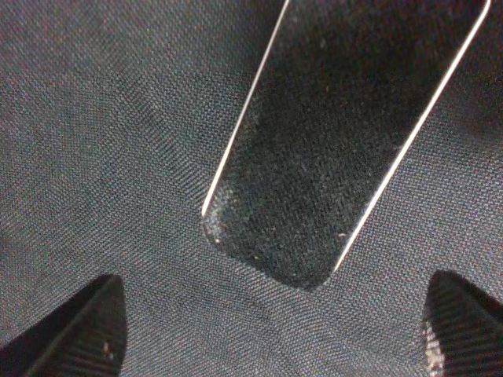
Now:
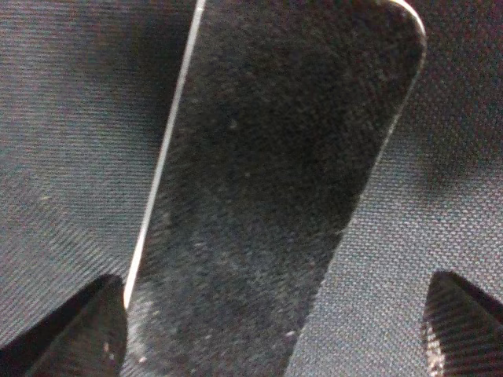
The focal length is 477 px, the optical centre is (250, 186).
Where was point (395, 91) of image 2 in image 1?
[461, 28]
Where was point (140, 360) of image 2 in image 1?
[216, 241]
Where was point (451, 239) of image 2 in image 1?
[495, 189]
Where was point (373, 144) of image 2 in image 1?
[437, 72]
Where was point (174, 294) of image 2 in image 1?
[252, 186]
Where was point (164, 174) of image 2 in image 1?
[260, 81]
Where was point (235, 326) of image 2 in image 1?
[297, 222]
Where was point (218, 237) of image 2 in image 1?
[295, 141]
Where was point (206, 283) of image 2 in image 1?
[279, 180]
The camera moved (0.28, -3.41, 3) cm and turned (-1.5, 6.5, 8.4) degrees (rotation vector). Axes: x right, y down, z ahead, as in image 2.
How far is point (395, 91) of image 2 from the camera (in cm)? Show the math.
Match in image 1: (461, 28)
Lens distortion: small
Corrected for the turn = (461, 28) rotated by (1.5, -6.5, -8.4) degrees = (376, -4)
Shift in y = -4 − 91 = -95 px
Pixels from centre = -4 − 186 = -190 px
Depth = (focal length × move down − pixels from centre × move ahead) ÷ shift = (477 × (-3.41) − (-190) × 3) ÷ (-95) = (-1626.57 − (-570)) ÷ (-95) = -1056.57 ÷ (-95) = 11.1 cm
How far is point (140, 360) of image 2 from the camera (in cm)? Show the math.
Match in image 1: (216, 241)
Lens distortion: small
Corrected for the turn = (216, 241) rotated by (1.5, -6.5, -8.4) degrees = (169, 237)
Shift in y = 237 − 360 = -123 px
Pixels from centre = 237 − 186 = 51 px
Depth = (focal length × move down − pixels from centre × move ahead) ÷ shift = (477 × (-3.41) − 51 × 3) ÷ (-123) = (-1626.57 − 153) ÷ (-123) = -1779.57 ÷ (-123) = 14.5 cm
